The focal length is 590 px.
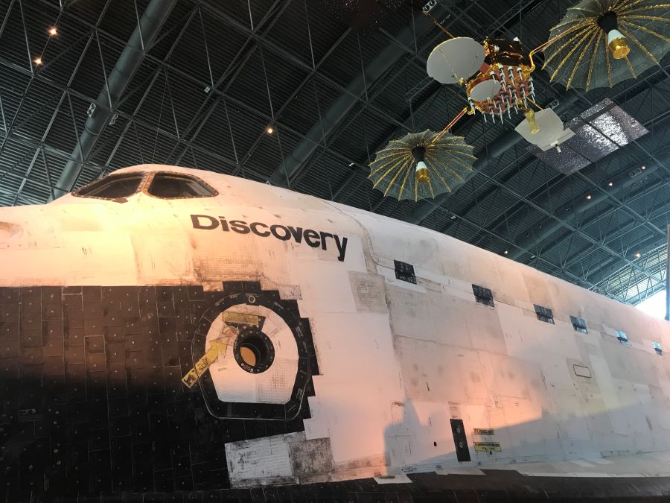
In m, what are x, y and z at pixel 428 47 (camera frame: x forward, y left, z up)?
(16.27, -2.56, 5.58)

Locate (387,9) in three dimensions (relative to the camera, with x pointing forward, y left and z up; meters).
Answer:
(14.40, -1.27, 5.86)

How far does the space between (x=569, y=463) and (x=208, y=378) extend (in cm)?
426

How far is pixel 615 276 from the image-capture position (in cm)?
3438

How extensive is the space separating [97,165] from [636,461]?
1607cm

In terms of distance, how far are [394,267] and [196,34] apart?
11.7m

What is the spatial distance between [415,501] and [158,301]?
237cm

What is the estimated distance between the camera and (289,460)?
422 centimetres

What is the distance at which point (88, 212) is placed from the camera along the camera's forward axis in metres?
4.70

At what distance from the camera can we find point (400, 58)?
1661 centimetres

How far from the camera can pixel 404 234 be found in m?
6.50

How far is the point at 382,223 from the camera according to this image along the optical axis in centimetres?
647

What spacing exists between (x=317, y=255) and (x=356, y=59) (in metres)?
12.3

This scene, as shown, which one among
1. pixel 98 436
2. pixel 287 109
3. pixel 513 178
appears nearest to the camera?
pixel 98 436

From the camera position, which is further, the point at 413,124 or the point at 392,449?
the point at 413,124

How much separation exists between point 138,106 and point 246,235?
13.1 meters

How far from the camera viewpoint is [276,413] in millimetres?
4336

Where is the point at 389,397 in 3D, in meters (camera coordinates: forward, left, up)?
(5.03, -0.46, -1.23)

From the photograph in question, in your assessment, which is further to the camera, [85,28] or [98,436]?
[85,28]

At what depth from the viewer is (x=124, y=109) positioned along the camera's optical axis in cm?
1697

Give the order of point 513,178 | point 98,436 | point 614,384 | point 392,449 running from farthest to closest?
point 513,178, point 614,384, point 392,449, point 98,436

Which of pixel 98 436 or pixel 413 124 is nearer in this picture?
pixel 98 436

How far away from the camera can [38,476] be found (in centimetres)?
343
